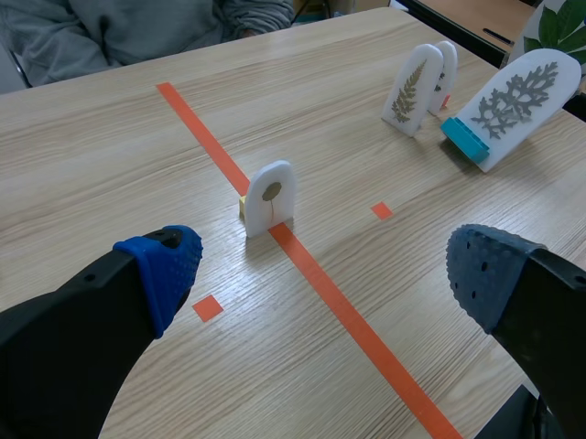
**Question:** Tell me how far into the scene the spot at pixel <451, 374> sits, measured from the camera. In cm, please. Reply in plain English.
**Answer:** In this image, the depth of the spot at pixel <451, 374> is roughly 30.9 cm.

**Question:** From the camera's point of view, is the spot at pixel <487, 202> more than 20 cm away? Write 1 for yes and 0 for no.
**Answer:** 1

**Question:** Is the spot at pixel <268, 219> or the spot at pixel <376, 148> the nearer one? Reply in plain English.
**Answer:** Comparing the spot at pixel <268, 219> with the spot at pixel <376, 148>, the nearer to the camera is the spot at pixel <268, 219>.

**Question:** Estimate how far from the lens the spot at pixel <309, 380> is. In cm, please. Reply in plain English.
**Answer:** In this image, the depth of the spot at pixel <309, 380> is roughly 29.3 cm.

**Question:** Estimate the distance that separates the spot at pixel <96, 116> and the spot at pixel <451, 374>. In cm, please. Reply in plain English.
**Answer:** The 3D distance between the spot at pixel <96, 116> and the spot at pixel <451, 374> comes to 48.9 cm.

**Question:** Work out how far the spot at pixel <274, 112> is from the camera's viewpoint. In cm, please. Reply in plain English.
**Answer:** The spot at pixel <274, 112> is at a depth of 49.3 cm.

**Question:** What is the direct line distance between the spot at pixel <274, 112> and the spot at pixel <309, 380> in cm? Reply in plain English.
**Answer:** The spot at pixel <309, 380> lies at a distance from the spot at pixel <274, 112> of about 34.9 cm.

